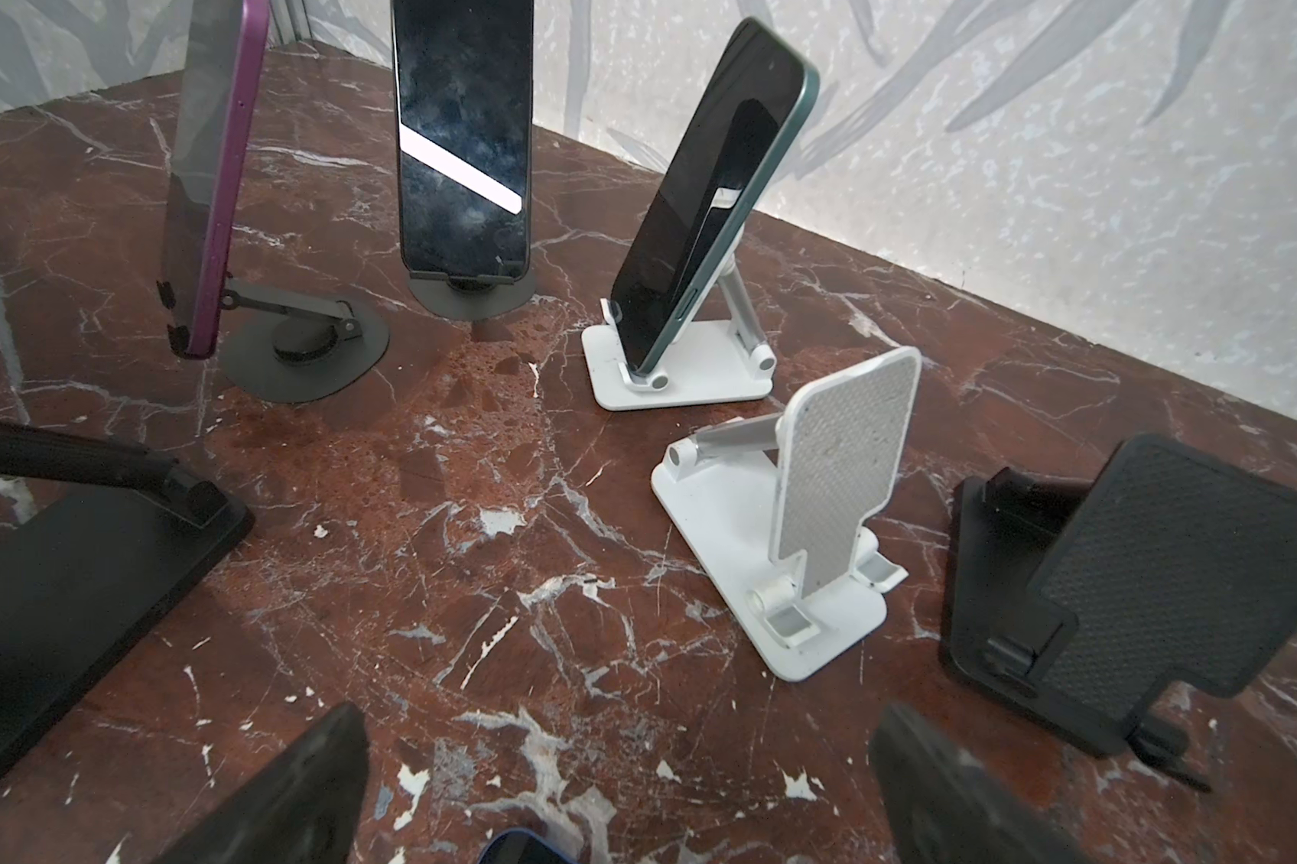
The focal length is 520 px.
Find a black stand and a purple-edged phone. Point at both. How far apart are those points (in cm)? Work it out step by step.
Black stand: at (1145, 579), depth ≈ 17.9 cm
Purple-edged phone: at (228, 19), depth ≈ 18.5 cm
Gap in the image plane ≈ 37.3 cm
Depth gap = 18.5 − 17.9 = 0.6 cm
Total distance = √(gap in the image plane² + depth gap²) = √(37.3² + 0.6²) = 37.3 cm
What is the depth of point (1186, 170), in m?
0.355
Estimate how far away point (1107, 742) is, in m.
0.205
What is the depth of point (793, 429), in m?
0.163
